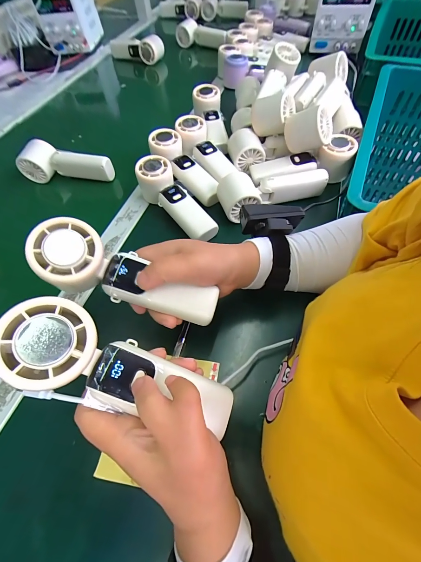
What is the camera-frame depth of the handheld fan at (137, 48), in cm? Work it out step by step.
Edge pixels: (111, 54), (164, 48)
Physical size parallel to the image plane ~ 16.3 cm
Size in pixels = sqrt((164 - 111)**2 + (54 - 48)**2) = 53 px
Focal length ~ 260 px
Distance = focal length * physical size / size in pixels = 260 * 16.3 / 53 = 80.0 cm
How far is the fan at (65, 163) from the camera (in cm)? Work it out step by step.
Edge pixels: (18, 155), (113, 180)
Physical size parallel to the image plane ~ 17.8 cm
Size in pixels = sqrt((113 - 18)**2 + (180 - 155)**2) = 98 px
Distance = focal length * physical size / size in pixels = 260 * 17.8 / 98 = 47.2 cm
